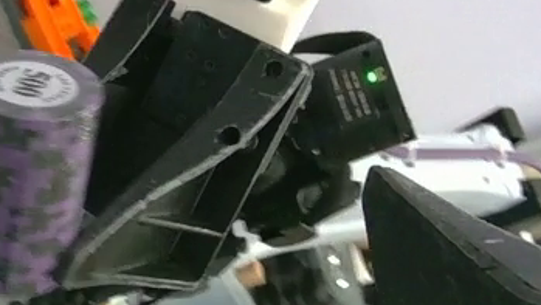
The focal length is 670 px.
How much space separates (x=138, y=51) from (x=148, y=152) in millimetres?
43

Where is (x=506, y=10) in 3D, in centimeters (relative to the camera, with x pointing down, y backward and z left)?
(-15.8, -76.0, -25.5)

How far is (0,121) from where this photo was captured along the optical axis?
0.168m

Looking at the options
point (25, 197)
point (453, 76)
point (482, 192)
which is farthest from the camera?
point (453, 76)

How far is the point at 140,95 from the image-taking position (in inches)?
11.28

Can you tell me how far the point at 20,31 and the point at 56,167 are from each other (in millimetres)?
480

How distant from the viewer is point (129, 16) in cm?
27.8

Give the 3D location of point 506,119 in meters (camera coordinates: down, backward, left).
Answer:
(-0.028, -0.566, -0.187)

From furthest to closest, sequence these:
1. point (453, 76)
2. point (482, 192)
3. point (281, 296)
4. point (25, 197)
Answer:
point (281, 296)
point (453, 76)
point (482, 192)
point (25, 197)

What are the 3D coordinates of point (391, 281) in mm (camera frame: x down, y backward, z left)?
(24, -132, -22)

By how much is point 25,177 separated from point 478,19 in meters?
0.677

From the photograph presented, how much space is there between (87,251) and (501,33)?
67.2cm

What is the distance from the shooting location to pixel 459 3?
0.755 meters

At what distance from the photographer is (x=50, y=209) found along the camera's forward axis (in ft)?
0.612

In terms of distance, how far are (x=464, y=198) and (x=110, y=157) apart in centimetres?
32.1

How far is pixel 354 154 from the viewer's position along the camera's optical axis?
35.5 cm

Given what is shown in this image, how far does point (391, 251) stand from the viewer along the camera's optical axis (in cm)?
13.1

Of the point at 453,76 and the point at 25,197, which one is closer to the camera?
the point at 25,197

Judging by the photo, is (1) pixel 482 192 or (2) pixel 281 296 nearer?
(1) pixel 482 192

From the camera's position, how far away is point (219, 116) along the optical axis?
0.253 metres

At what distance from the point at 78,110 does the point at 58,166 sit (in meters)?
0.017

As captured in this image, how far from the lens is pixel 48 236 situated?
19.2 cm
